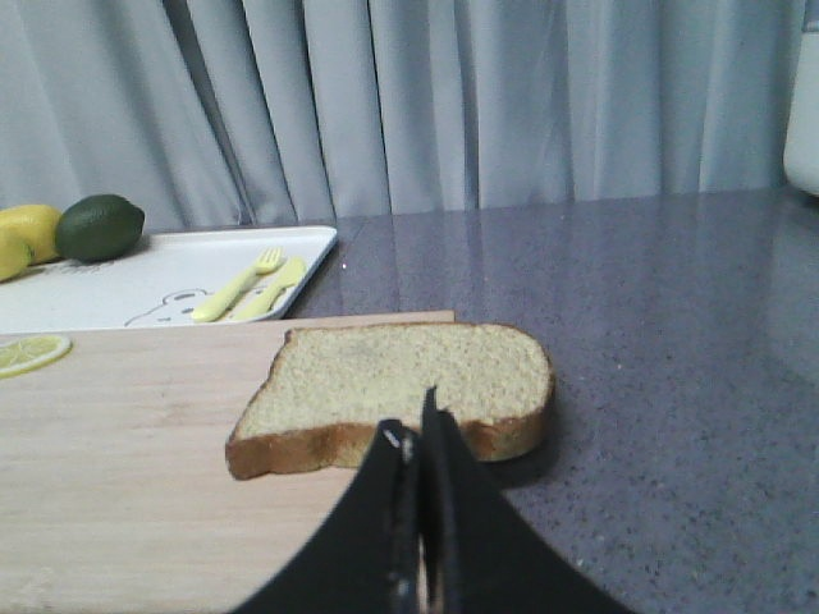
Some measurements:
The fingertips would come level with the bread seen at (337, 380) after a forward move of 173 mm.
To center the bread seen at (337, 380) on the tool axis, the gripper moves 38 mm to the left and 77 mm down.
